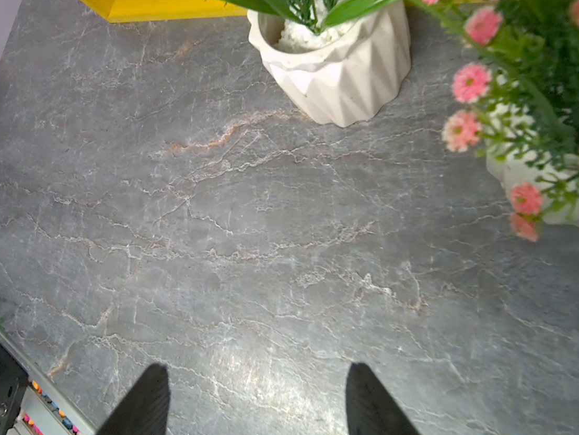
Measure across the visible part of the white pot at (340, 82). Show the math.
True span ≈ 9.3 cm
Edges: (269, 71), (410, 60)
Apparent span = √((410 - 269)² + (71 - 60)²) = 141 px
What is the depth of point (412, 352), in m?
0.208
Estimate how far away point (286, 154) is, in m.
0.278
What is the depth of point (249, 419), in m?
0.248
